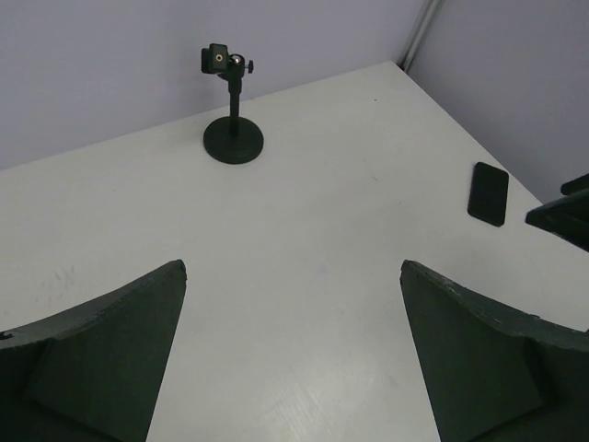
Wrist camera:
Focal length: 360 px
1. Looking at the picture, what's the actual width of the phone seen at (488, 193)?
Approx. 77 millimetres.
